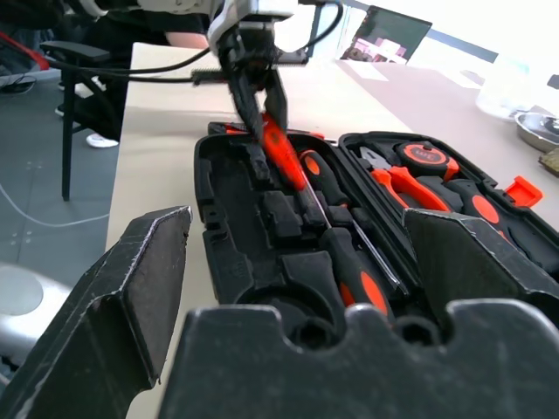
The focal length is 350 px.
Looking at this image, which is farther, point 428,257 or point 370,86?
point 370,86

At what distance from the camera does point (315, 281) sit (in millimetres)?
218

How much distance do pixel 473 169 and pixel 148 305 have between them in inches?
15.10

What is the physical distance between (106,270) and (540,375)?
2.67 inches

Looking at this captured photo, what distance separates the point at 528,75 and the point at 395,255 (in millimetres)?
517

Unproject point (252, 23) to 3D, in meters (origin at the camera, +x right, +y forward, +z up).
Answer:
(-0.020, 0.279, 0.149)

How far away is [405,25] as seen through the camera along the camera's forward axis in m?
1.030

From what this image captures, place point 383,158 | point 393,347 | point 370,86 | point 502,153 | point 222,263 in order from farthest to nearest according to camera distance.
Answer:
point 370,86, point 502,153, point 383,158, point 222,263, point 393,347

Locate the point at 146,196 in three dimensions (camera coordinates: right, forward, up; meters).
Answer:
(-0.113, 0.298, 0.009)

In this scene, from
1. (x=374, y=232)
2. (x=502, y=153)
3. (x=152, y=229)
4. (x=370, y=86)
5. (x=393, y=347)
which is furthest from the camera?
(x=370, y=86)

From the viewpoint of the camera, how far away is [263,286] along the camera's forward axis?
213mm

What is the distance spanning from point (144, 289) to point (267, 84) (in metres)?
0.292

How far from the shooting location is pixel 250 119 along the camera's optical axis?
30.8 cm

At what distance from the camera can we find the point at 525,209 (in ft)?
1.031

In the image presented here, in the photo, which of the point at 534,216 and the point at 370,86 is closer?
the point at 534,216

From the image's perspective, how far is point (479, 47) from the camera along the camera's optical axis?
96.5cm

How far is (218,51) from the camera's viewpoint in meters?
0.308

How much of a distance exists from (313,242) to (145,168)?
0.178 metres

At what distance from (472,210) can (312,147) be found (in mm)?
162

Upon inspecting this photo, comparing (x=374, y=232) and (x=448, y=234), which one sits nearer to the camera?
(x=448, y=234)

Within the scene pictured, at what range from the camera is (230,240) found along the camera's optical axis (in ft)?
0.766

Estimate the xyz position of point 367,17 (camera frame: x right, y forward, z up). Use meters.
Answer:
(0.310, 1.182, 0.650)

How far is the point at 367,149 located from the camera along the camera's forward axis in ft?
1.231
